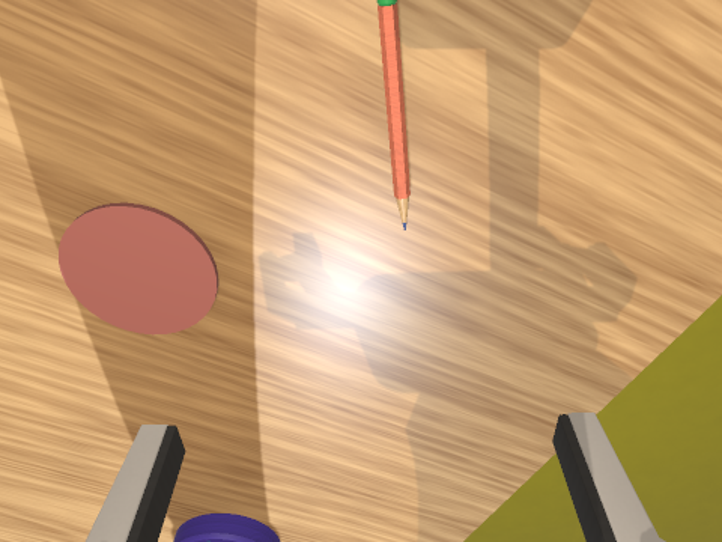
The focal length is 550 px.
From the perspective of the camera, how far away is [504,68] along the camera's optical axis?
24.9cm

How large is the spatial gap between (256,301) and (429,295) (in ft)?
0.33

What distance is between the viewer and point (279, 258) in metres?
0.31

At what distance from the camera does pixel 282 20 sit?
240 mm

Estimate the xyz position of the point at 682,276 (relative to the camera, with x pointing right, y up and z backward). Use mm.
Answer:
(183, -3, -311)

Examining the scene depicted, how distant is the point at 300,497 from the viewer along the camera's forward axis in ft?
1.42

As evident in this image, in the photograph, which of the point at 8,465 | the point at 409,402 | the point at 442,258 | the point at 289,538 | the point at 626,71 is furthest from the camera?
the point at 289,538

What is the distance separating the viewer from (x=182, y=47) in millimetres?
247

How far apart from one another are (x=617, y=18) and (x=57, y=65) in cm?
25.0

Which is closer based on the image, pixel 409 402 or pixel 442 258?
pixel 442 258

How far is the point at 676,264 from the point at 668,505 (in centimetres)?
201.2

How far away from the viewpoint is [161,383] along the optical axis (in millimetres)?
365

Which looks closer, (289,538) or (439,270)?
(439,270)

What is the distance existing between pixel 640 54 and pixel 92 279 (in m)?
0.30

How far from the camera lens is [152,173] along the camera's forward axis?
0.28 meters

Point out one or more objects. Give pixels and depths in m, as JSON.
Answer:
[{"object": "pencil", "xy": [394, 103], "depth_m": 0.251}, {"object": "coaster", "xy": [139, 268], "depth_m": 0.309}]

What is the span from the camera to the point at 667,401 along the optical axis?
5.321 feet

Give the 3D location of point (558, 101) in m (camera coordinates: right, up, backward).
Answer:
(0.093, 0.079, -0.257)
